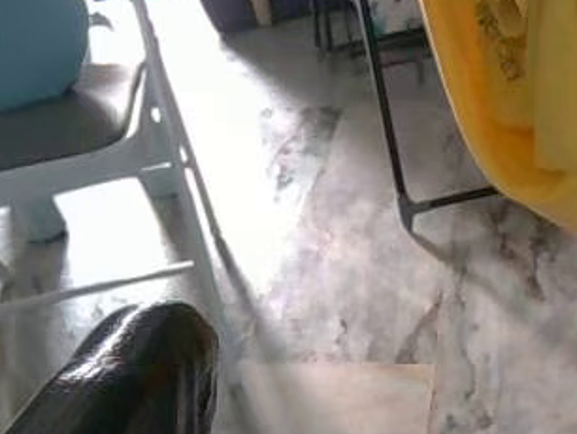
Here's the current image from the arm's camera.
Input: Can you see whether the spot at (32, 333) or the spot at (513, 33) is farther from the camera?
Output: the spot at (32, 333)
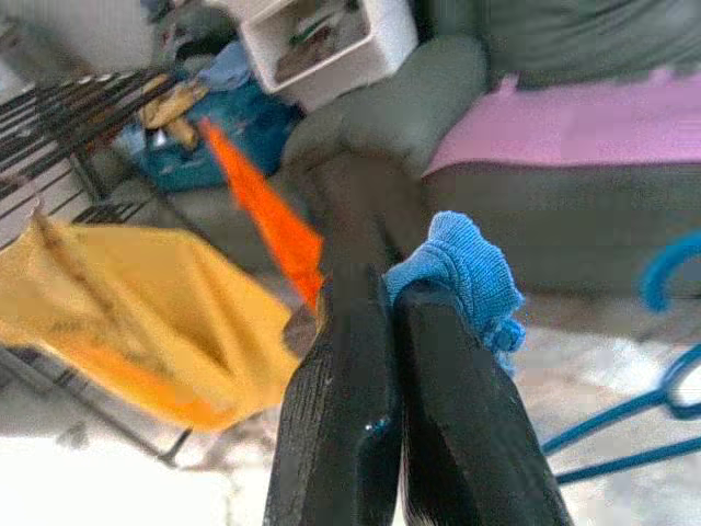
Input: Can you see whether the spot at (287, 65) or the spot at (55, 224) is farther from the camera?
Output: the spot at (287, 65)
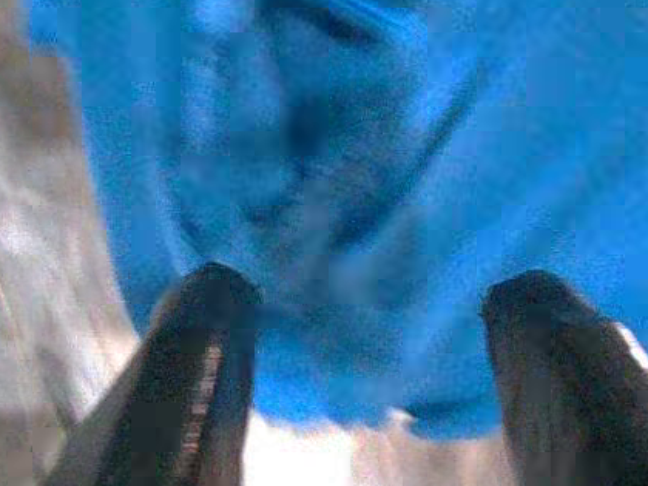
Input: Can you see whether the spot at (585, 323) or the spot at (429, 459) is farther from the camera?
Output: the spot at (429, 459)
